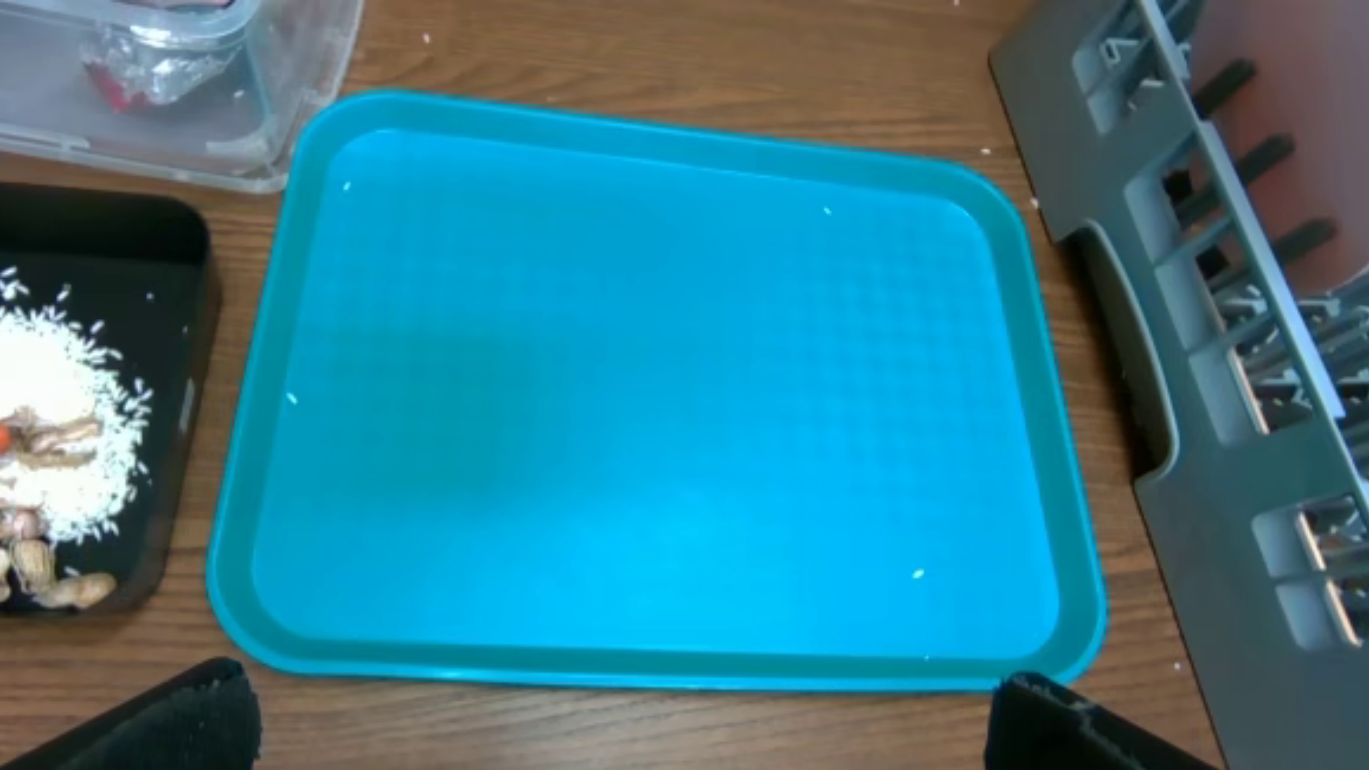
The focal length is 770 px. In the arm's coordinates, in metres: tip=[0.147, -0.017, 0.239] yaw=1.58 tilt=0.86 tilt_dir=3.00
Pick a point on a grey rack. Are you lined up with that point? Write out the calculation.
Grey rack: pixel (1251, 358)
Going straight down, the gripper lands at: (519, 729)
Offset right in the picture ≈ 0.331 m
Offset up in the picture ≈ 0.166 m
Picture right, in the arm's axes = (cos(yaw), sin(yaw)) = (cos(1.58), sin(1.58)) = (-0.009, 1.000)
Picture up, in the arm's axes = (-sin(yaw), cos(yaw)) = (-1.000, -0.009)
Move = offset right × picture right + offset up × picture up = 0.331 × (-0.009, 1.000) + 0.166 × (-1.000, -0.009) = (-0.169, 0.330) m
Goal = tip + move = (0.147, -0.017) + (-0.169, 0.330) = (-0.022, 0.313) m
Distance to move = √((-0.169)² + 0.330²) = 0.371 m
Lined up (within 0.02 m)? 0.371 ≥ 0.02, so no
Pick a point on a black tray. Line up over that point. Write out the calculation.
Black tray: pixel (119, 245)
Going straight down, the gripper lands at: (519, 729)
Offset right in the picture ≈ -0.202 m
Offset up in the picture ≈ 0.209 m
Picture right, in the arm's axes = (cos(yaw), sin(yaw)) = (cos(1.58), sin(1.58)) = (-0.009, 1.000)
Picture up, in the arm's axes = (-sin(yaw), cos(yaw)) = (-1.000, -0.009)
Move = offset right × picture right + offset up × picture up = -0.202 × (-0.009, 1.000) + 0.209 × (-1.000, -0.009) = (-0.207, -0.204) m
Goal = tip + move = (0.147, -0.017) + (-0.207, -0.204) = (-0.060, -0.221) m
Distance to move = √((-0.207)² + (-0.204)²) = 0.291 m
Already lined up (within 0.02 m)? 0.291 ≥ 0.02, so no
